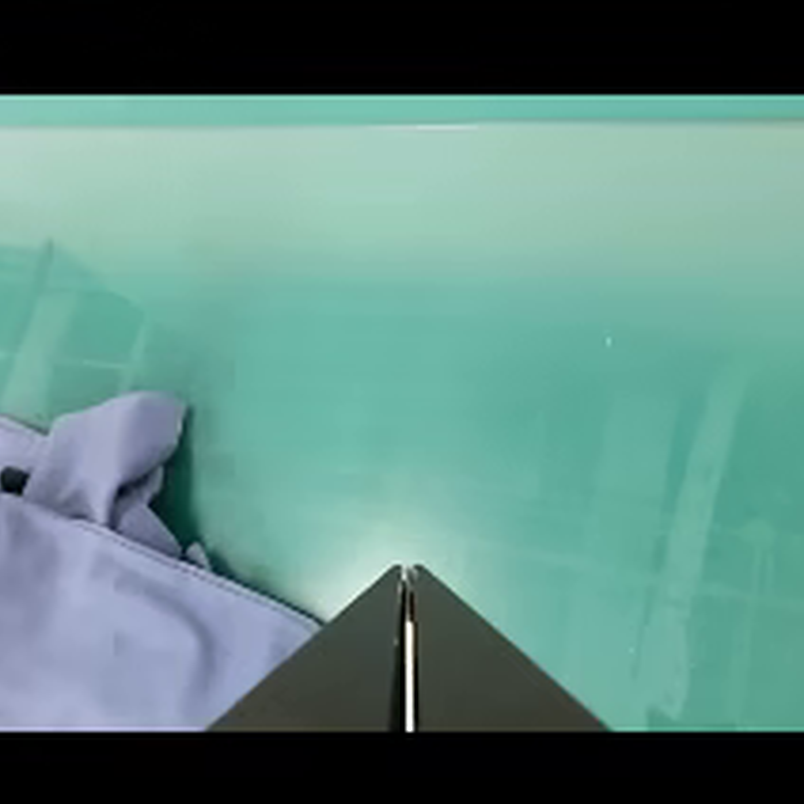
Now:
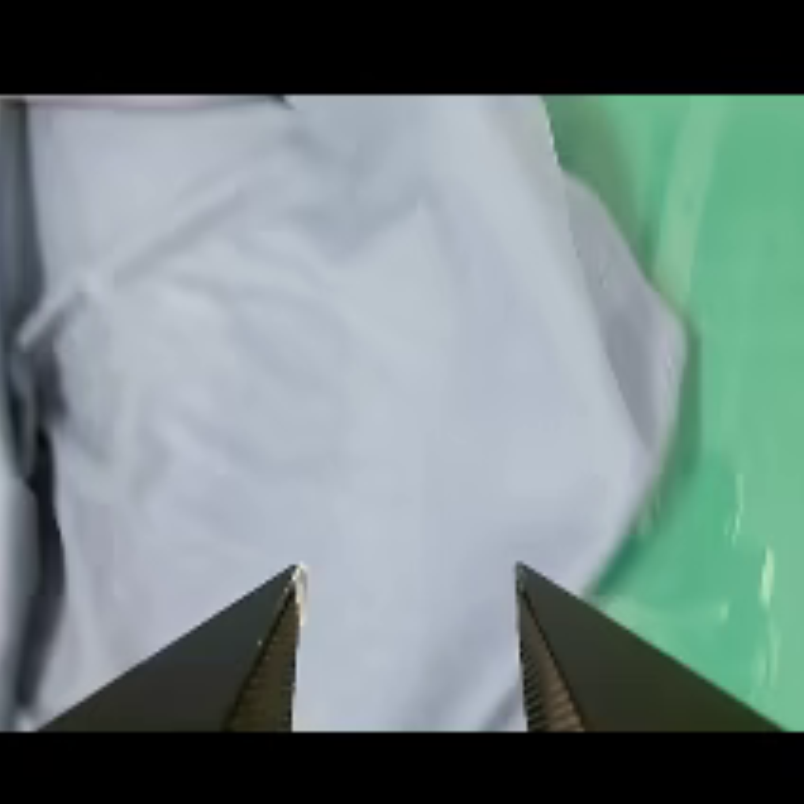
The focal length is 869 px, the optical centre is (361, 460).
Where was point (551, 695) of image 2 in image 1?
on the gripper
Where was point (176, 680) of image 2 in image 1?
on the gripper
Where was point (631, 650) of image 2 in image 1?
on the gripper
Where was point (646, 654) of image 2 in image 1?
on the gripper
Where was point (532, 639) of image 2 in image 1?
on the gripper
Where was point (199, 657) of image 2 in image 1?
on the gripper
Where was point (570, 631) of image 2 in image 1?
on the gripper
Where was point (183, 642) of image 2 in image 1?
on the gripper
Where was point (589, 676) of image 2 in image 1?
on the gripper
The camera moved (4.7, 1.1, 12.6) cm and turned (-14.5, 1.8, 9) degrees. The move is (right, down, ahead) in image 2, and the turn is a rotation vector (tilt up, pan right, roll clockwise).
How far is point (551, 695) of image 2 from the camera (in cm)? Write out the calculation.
Same point in image 1: it moves with the camera, so can't triangulate
Estimated depth ~ 13.7 cm
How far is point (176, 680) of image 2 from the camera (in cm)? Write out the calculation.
Same point in image 1: it moves with the camera, so can't triangulate
Estimated depth ~ 11.7 cm
